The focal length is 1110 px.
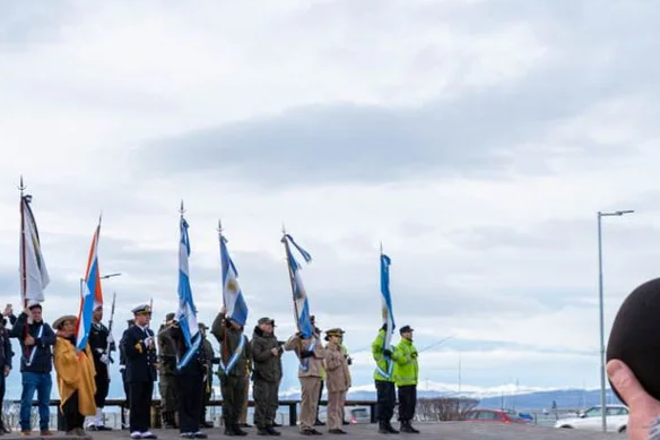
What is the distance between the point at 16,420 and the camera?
28082mm

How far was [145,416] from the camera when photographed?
17.9 metres

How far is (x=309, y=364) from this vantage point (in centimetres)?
2134

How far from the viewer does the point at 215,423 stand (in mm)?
23911

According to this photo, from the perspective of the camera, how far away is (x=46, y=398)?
16.8 metres

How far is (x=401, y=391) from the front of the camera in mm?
22401

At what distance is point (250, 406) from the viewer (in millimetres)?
29739

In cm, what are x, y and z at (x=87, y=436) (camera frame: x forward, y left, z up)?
(1446, 324, -288)

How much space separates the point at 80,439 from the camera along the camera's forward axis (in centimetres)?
1333

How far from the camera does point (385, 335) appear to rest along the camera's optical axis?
73.5 feet
